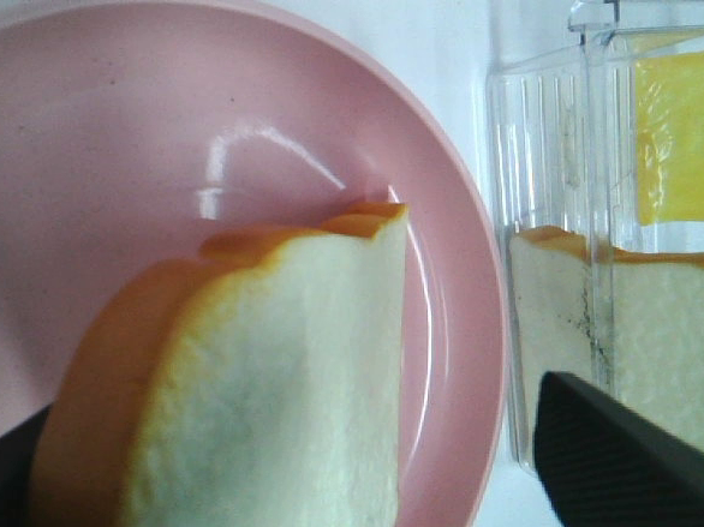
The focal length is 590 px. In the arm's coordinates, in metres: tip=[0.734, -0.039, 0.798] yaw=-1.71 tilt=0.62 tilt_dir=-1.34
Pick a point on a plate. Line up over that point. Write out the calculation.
Plate: pixel (120, 131)
Going straight down, the gripper lands at: (204, 342)
Gap right in the picture ≈ -0.023 m
Gap up in the picture ≈ 0.057 m
Picture right, in the arm's axes = (cos(yaw), sin(yaw)) = (cos(-1.71), sin(-1.71)) = (-0.139, -0.990)
Picture up, in the arm's axes = (-sin(yaw), cos(yaw)) = (0.990, -0.139)
Move = gap right · picture right + gap up · picture up = -0.023 · (-0.139, -0.990) + 0.057 · (0.990, -0.139) = (0.060, 0.015) m
Target = tip + move = (0.734, -0.039) + (0.060, 0.015) = (0.794, -0.024) m
Distance to move = √(0.060² + 0.015²) = 0.062 m
Lined up before moving (within 0.02 m)? 0.062 ≥ 0.02, so no
